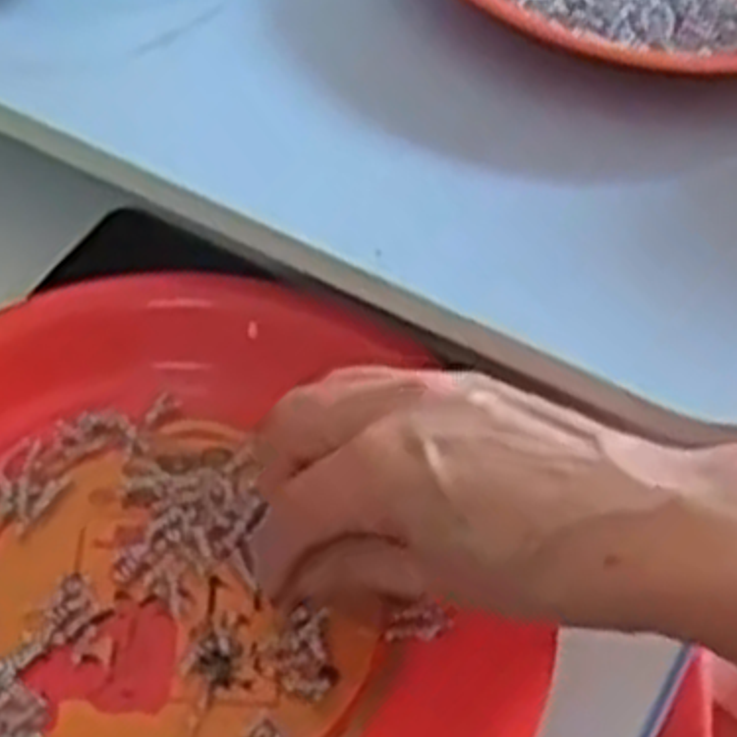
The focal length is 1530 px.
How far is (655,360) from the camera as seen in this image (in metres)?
0.481

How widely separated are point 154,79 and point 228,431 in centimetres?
13.3

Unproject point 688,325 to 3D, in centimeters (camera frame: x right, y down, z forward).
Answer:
(10.3, -1.4, 49.3)

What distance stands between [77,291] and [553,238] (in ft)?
0.550

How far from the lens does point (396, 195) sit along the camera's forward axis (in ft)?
1.711

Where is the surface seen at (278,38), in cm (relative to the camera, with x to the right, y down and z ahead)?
(-3.4, -12.3, 57.5)

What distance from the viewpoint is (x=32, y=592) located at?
18.97 inches

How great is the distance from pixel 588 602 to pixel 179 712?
13.6 cm

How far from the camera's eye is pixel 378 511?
0.406 metres

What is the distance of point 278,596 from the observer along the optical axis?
477mm

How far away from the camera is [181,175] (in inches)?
20.52

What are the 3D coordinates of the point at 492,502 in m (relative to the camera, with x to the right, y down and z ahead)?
(0.033, 0.035, 0.402)

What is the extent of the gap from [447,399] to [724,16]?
26.6 cm

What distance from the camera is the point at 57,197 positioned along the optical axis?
0.597 meters

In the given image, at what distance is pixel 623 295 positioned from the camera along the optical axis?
1.633 ft

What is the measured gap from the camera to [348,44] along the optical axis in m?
0.569

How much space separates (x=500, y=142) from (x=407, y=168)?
0.035 m
